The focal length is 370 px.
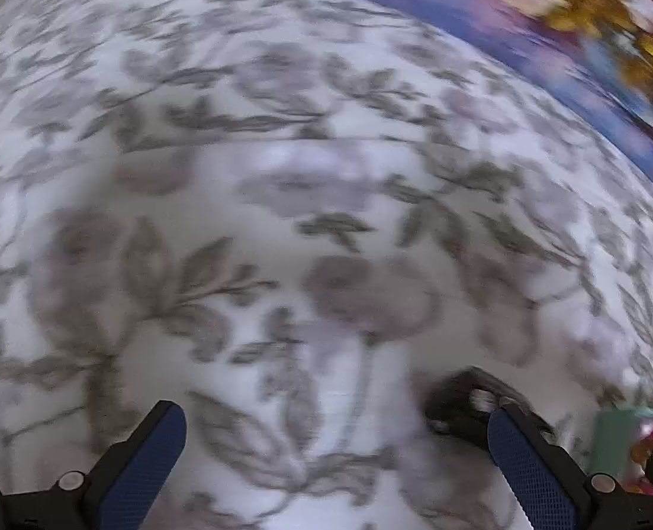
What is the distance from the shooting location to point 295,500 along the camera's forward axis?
0.442 ft

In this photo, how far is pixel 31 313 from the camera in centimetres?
14.2

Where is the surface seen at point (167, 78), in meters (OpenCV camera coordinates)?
(-0.111, -0.133, 0.215)

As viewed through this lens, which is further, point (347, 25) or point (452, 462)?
point (347, 25)

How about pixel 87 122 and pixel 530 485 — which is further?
pixel 87 122

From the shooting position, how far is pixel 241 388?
0.151 metres

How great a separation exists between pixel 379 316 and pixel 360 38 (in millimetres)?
234

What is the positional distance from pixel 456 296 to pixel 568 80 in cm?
28.5

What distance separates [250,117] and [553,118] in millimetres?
272

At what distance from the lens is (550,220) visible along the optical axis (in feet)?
0.708

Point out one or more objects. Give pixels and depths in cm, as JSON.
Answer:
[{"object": "small black toy car", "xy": [464, 401], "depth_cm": 13.4}, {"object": "floral grey-and-white blanket", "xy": [267, 177], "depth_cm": 19.2}]

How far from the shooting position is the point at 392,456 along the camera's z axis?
0.149m

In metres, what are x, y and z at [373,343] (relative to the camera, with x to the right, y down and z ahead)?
(0.022, 0.037, 0.168)

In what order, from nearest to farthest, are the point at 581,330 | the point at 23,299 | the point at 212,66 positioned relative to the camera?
the point at 23,299 → the point at 581,330 → the point at 212,66

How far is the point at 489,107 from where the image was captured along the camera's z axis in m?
0.256

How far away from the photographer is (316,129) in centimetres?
21.3

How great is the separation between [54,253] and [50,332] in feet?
0.140

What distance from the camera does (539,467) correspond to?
7.0 cm
